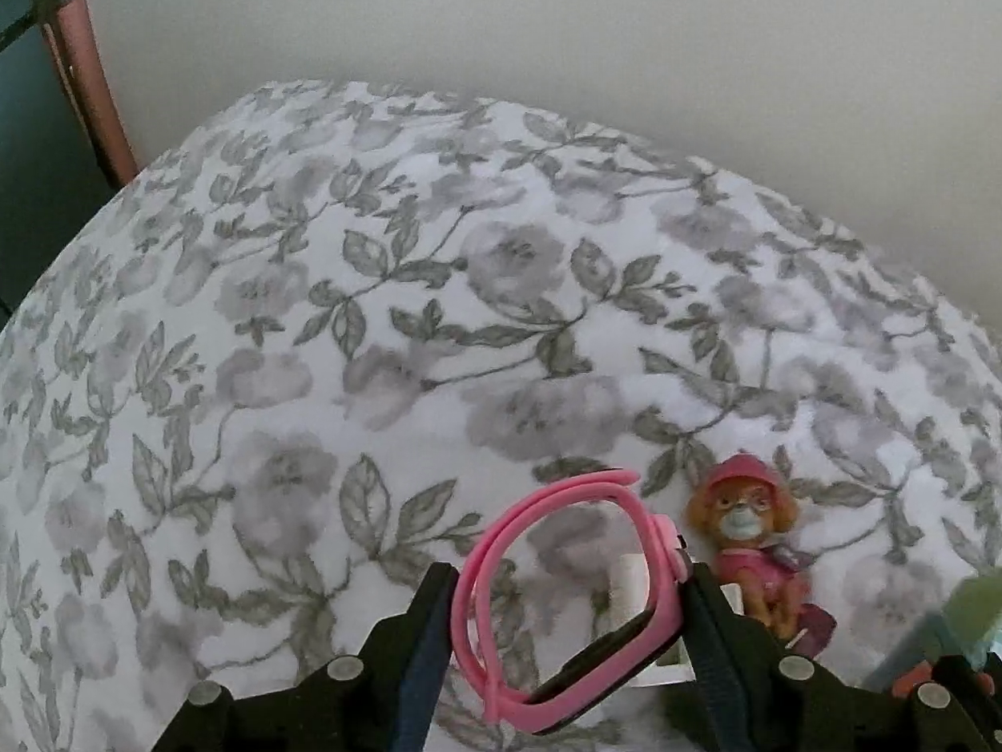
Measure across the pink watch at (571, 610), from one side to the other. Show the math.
Real span ≈ 4.8 cm
Edge pixels: (503, 513), (623, 683)
Apparent span = sqrt((623 - 503)^2 + (683 - 513)^2) = 208 px
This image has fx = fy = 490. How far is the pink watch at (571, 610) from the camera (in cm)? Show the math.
Depth = focal length * real span / apparent span = 490 * 4.8 / 208 = 11.3 cm
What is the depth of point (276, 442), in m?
0.216
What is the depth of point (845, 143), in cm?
30.0
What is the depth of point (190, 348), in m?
0.243
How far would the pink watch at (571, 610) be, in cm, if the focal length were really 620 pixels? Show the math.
Depth = focal length * real span / apparent span = 620 * 4.8 / 208 = 14.3 cm
